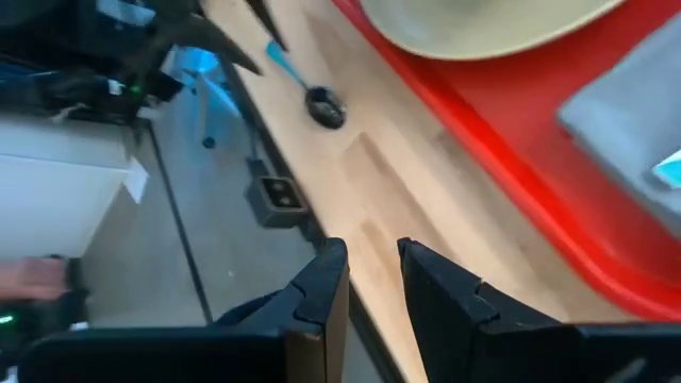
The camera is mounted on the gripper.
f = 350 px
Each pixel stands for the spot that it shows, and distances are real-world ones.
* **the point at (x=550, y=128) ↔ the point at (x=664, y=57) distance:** 6.3cm
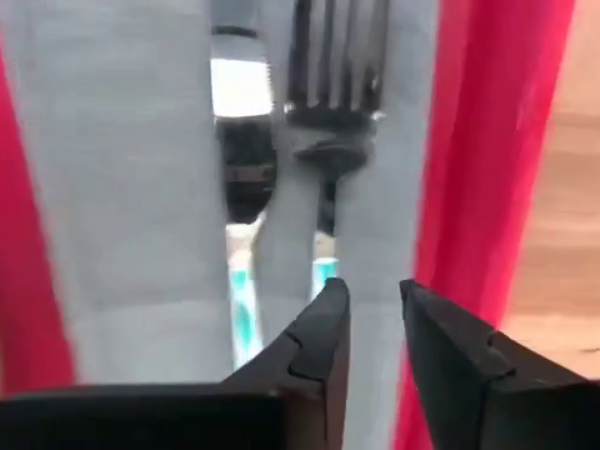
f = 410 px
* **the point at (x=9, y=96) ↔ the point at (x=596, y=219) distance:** 19.8cm
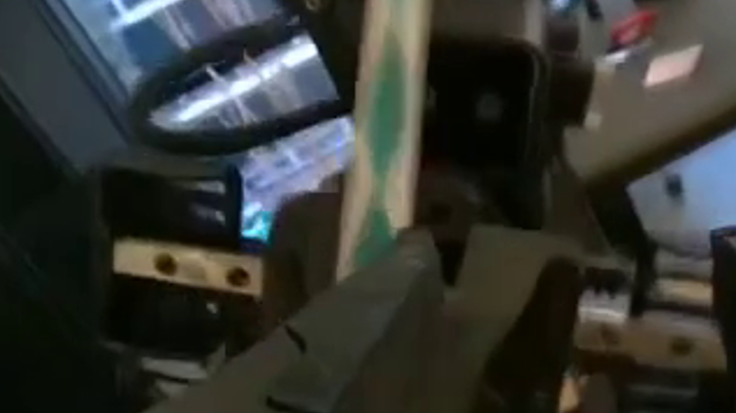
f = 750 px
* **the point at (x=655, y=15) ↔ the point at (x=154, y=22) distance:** 318.9cm
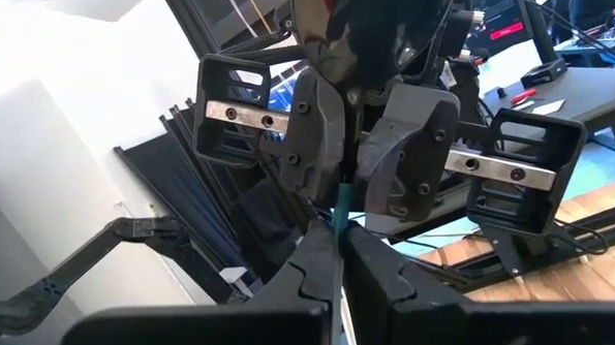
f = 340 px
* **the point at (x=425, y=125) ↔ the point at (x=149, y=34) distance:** 350.1cm
